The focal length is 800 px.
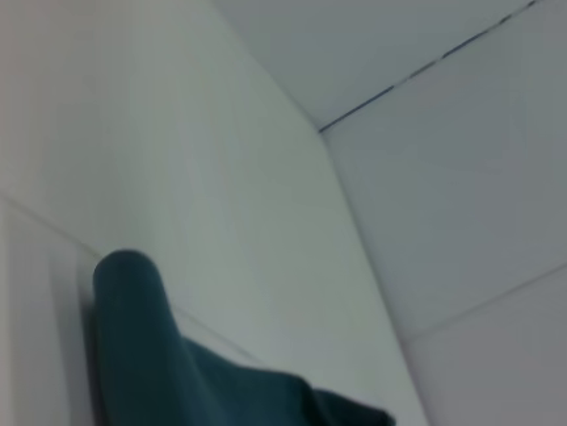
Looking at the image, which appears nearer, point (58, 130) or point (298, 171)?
point (58, 130)

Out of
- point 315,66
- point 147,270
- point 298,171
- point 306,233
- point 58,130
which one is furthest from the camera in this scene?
point 315,66

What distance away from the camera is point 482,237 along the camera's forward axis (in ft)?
3.540

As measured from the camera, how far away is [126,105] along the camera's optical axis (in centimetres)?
61.4

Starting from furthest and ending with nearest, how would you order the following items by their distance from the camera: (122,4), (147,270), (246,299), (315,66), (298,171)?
(315,66), (298,171), (122,4), (246,299), (147,270)

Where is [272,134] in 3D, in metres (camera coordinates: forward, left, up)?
(0.999, 0.014, 0.098)

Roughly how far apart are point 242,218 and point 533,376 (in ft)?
1.485

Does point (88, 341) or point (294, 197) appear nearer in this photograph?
point (88, 341)

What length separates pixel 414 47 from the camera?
1207mm

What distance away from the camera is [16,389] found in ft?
1.117

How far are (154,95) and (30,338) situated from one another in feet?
1.160

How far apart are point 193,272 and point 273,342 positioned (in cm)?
11.3

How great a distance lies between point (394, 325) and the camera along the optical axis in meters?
1.086

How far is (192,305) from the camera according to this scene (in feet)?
1.775

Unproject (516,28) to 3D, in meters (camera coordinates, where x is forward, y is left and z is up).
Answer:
(1.195, -0.337, 0.268)

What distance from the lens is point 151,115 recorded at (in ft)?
2.137

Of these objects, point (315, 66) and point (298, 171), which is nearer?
point (298, 171)

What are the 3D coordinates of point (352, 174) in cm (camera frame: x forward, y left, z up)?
(122.9, -10.5, 5.9)

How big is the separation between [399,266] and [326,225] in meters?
0.157

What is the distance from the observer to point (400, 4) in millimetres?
1141

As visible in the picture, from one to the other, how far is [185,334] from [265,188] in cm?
35.9

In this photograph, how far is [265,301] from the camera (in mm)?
677

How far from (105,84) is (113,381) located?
0.290 metres
